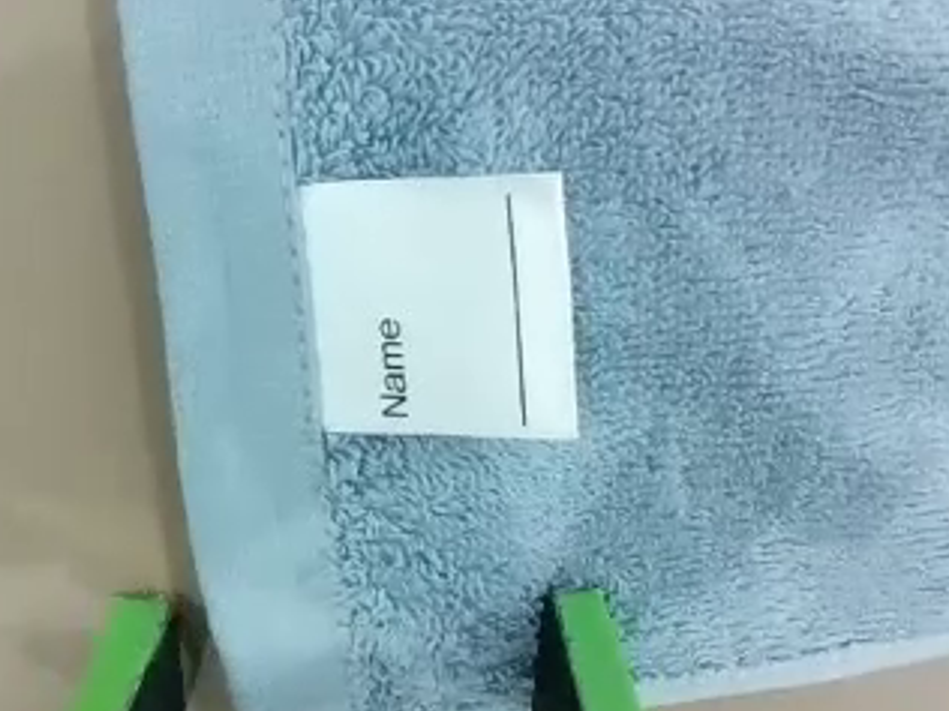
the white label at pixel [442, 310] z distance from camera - 13 centimeters
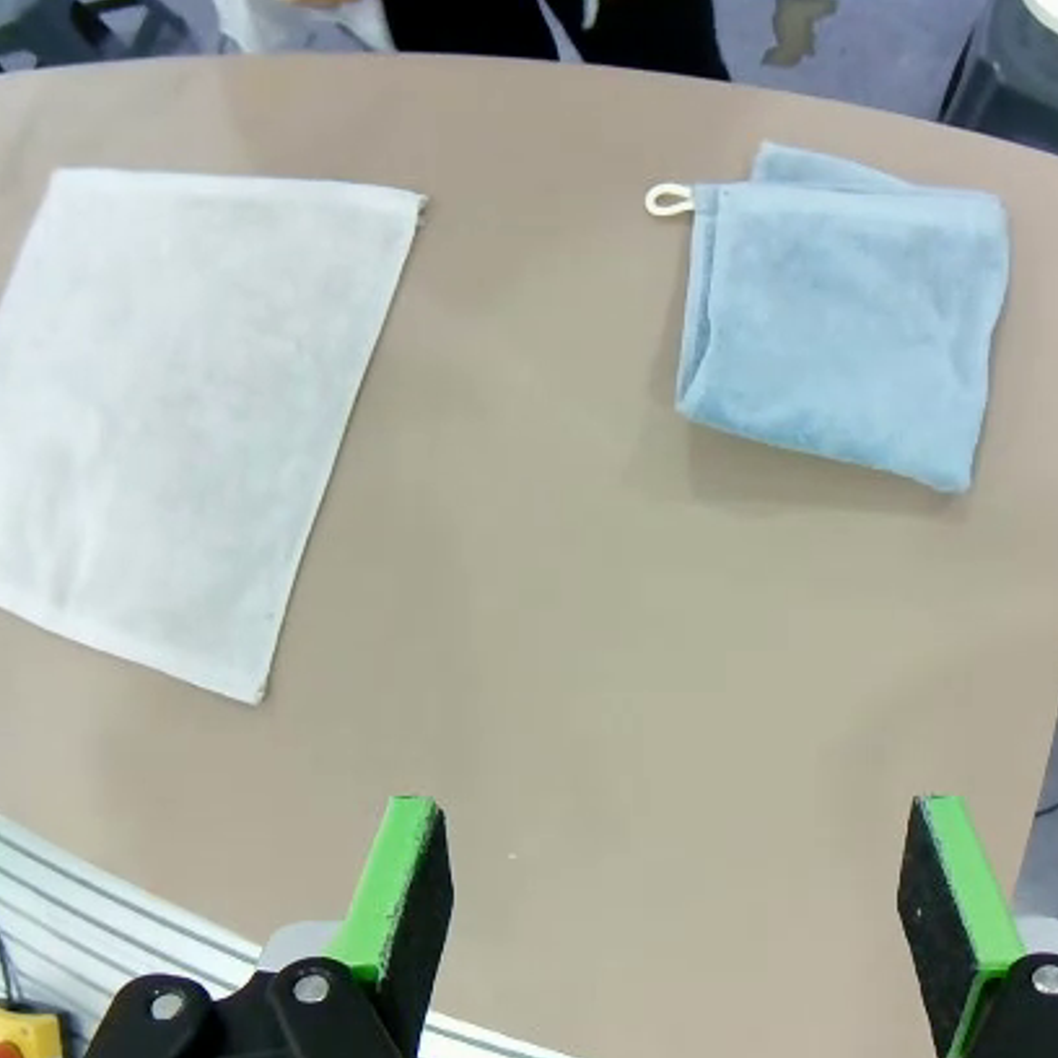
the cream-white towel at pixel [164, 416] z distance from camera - 56 centimeters
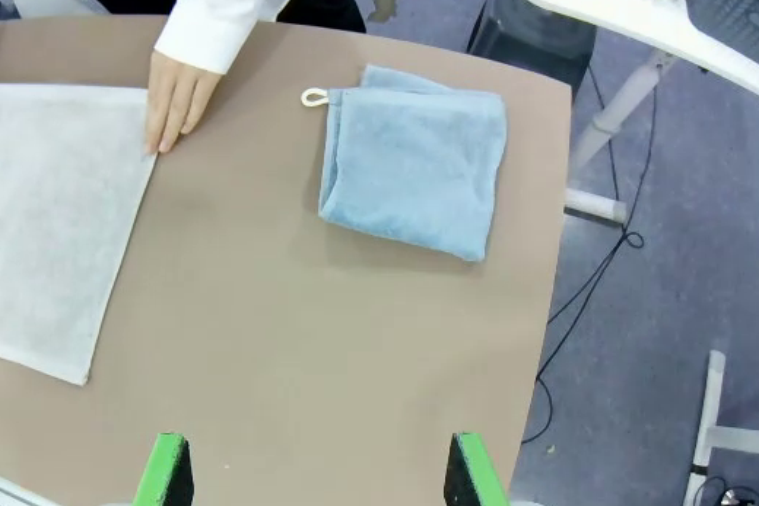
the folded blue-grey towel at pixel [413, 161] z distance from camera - 50 centimeters
